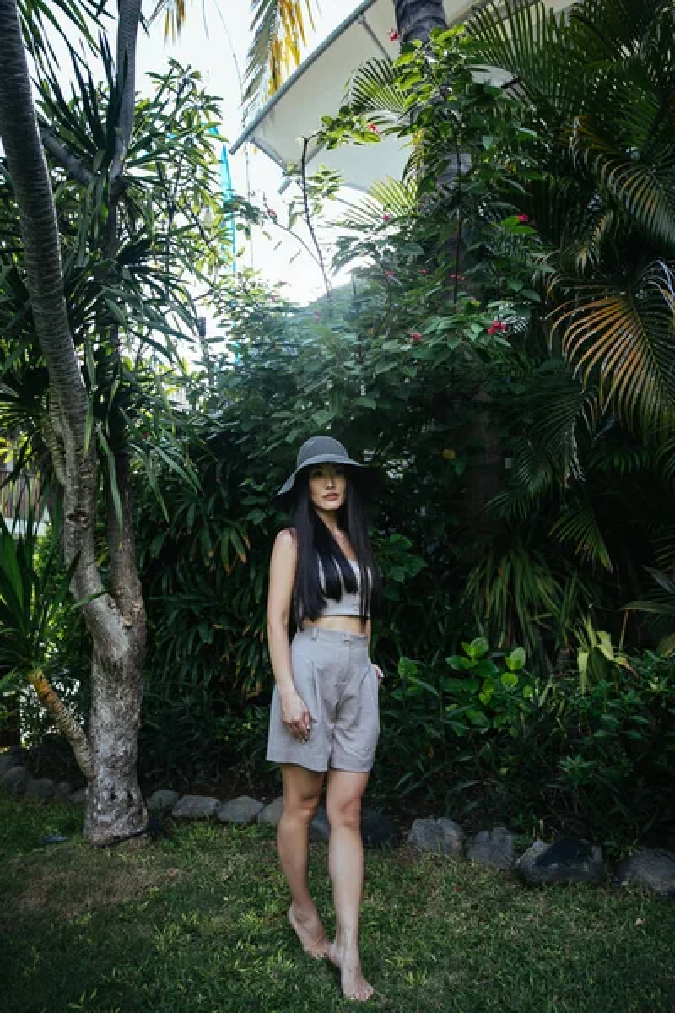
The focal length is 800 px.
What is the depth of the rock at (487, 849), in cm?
346.3
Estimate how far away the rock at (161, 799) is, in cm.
435.5
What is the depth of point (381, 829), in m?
3.707
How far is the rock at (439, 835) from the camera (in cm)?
360.2
